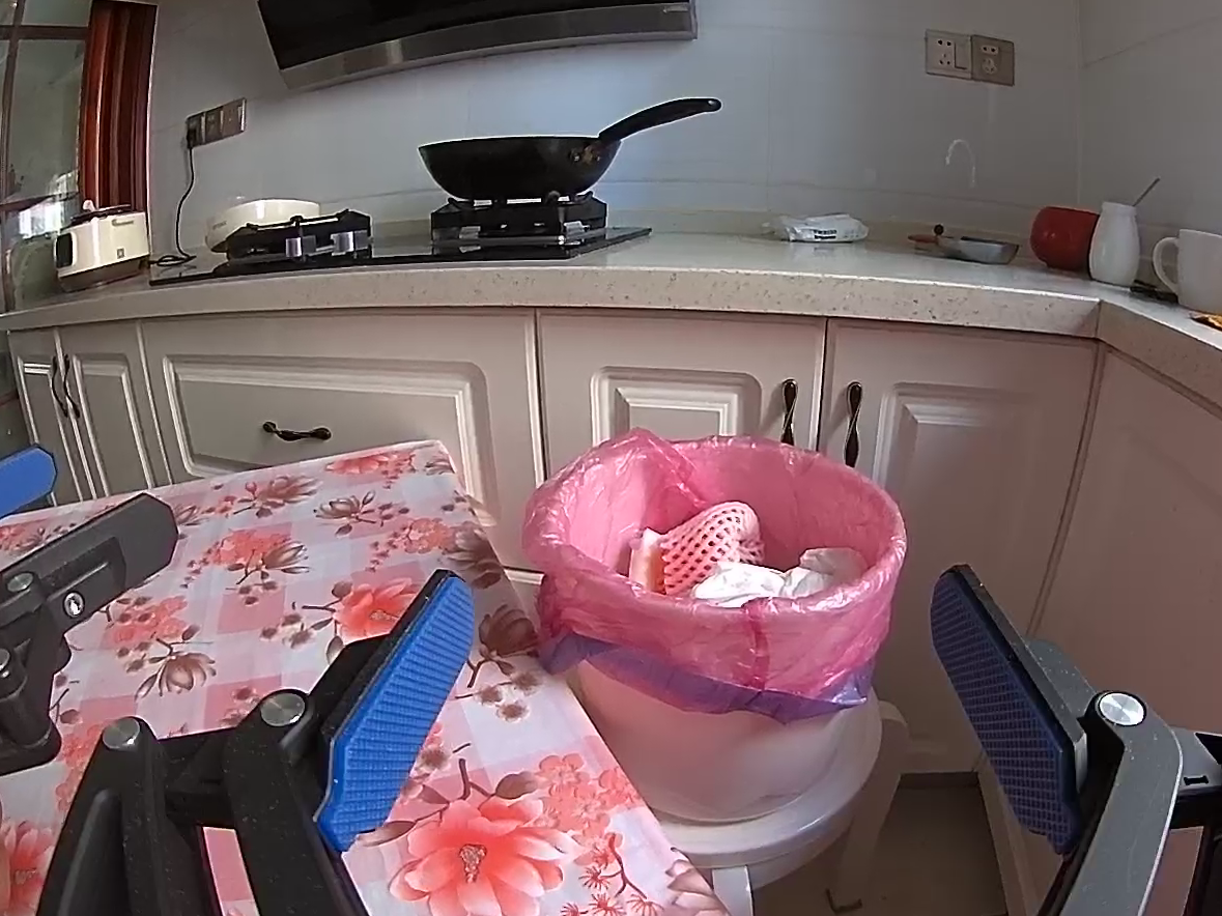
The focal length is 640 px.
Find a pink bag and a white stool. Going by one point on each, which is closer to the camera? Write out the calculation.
Pink bag: pixel (770, 653), depth ≈ 32.3 cm
White stool: pixel (747, 854), depth ≈ 38.4 cm
Compare the depths: 32.3 < 38.4
Closer to the camera: pink bag
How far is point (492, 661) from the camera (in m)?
0.37
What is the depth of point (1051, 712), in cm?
7.3
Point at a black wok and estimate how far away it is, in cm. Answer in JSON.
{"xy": [493, 166], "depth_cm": 79.6}
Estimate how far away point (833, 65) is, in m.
1.03
